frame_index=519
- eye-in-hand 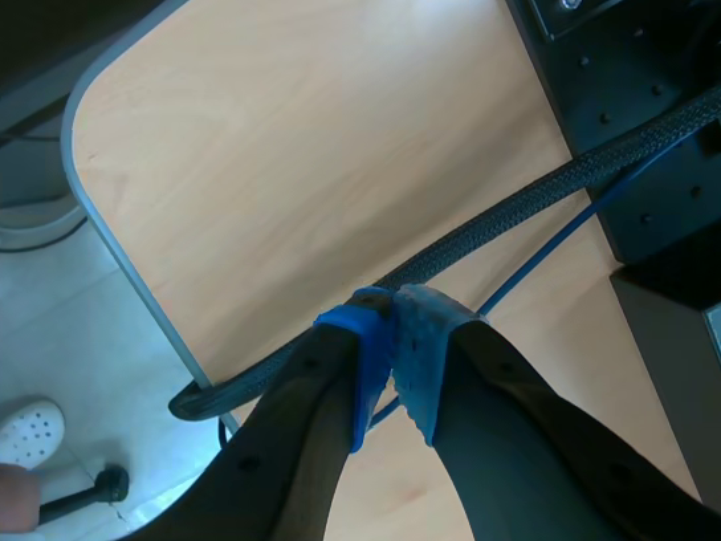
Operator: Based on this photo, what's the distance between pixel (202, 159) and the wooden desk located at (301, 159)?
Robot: 5.1 centimetres.
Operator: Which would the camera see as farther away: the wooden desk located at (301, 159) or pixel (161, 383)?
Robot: Pixel (161, 383).
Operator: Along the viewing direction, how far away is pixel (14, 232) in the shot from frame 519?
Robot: 92.6 centimetres.
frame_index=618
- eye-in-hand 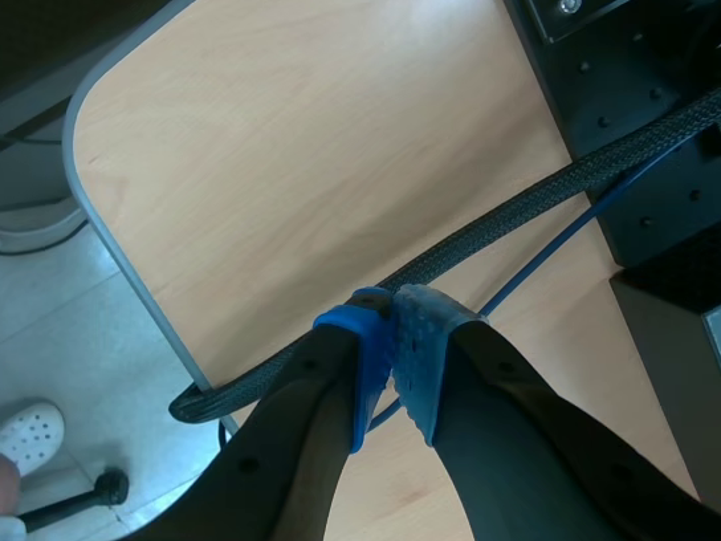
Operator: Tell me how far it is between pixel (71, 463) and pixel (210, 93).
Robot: 105.4 centimetres.
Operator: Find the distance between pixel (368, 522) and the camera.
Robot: 32.0 centimetres.
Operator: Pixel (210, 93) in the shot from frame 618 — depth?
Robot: 26.4 centimetres.
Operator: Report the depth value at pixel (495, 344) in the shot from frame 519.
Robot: 9.7 centimetres.
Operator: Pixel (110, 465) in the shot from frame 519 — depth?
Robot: 105.0 centimetres.
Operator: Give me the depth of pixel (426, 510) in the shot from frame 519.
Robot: 32.3 centimetres.
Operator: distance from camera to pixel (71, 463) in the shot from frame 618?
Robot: 103.9 centimetres.
